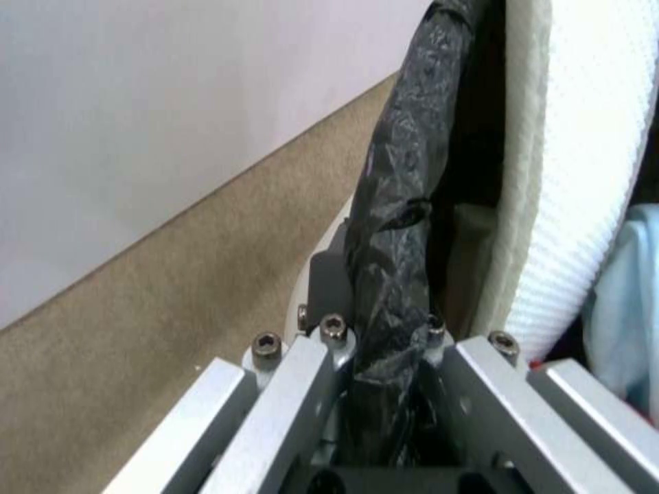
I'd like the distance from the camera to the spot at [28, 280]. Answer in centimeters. Roughly 31.3 cm.
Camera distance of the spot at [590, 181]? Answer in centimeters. Close to 12.8 cm.
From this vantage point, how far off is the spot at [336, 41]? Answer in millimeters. It's roughly 469 mm from the lens.
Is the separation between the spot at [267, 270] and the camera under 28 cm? no
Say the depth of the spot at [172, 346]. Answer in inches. Somewhere near 14.8 in.
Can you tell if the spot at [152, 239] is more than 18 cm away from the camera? yes
